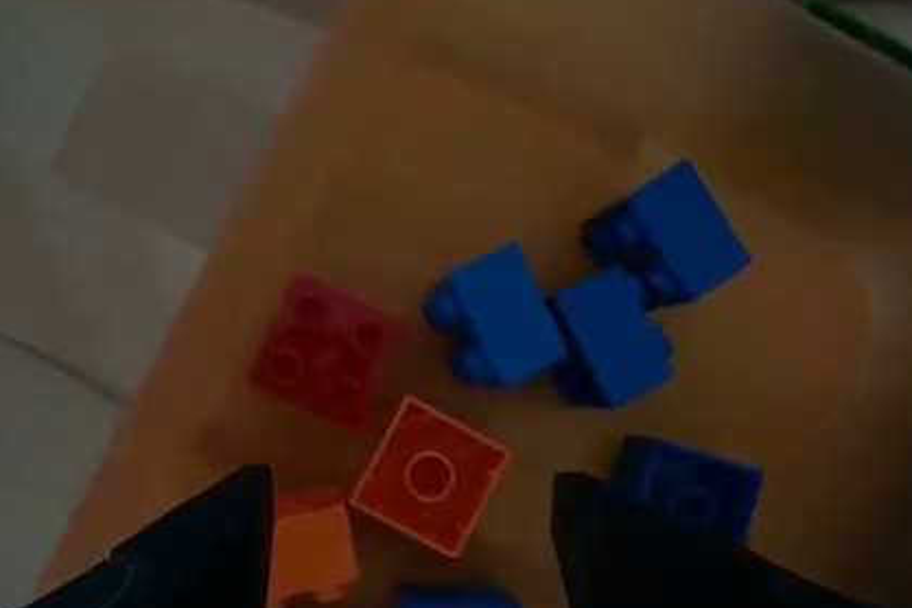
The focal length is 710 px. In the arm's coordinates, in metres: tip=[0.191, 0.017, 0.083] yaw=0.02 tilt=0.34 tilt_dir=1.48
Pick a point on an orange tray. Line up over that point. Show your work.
Orange tray: at (873, 302)
Where the gripper would land: (382, 434)
Gap right in the picture ~ 0.154 m
Gap up in the picture ~ 0.036 m
Picture right, in the arm's axes = (cos(yaw), sin(yaw)) = (cos(0.02), sin(0.02)) = (1.000, 0.020)
Picture up, in the arm's axes = (-sin(yaw), cos(yaw)) = (-0.020, 1.000)
Move = gap right * picture right + gap up * picture up = 0.154 * (1.000, 0.020) + 0.036 * (-0.020, 1.000) = (0.153, 0.039) m
Goal = tip + move = (0.191, 0.017) + (0.153, 0.039) = (0.344, 0.056) m
Length of the move = sqrt(0.153**2 + 0.039**2) = 0.158 m
Lined up before moving (within 0.02 m)? 0.158 >= 0.02, so no
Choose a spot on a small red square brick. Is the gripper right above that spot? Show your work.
Small red square brick: at (429, 475)
Where the gripper would land: (382, 434)
Gap right in the picture ~ 0.013 m
Gap up in the picture ~ -0.011 m
Picture right, in the arm's axes = (cos(yaw), sin(yaw)) = (cos(0.02), sin(0.02)) = (1.000, 0.020)
Picture up, in the arm's axes = (-sin(yaw), cos(yaw)) = (-0.020, 1.000)
Move = gap right * picture right + gap up * picture up = 0.013 * (1.000, 0.020) + (-0.011) * (-0.020, 1.000) = (0.013, -0.011) m
Goal = tip + move = (0.191, 0.017) + (0.013, -0.011) = (0.204, 0.006) m
Length of the move = sqrt(0.013**2 + (-0.011)**2) = 0.017 m
Lined up (within 0.02 m)? 0.017 < 0.02, so yes
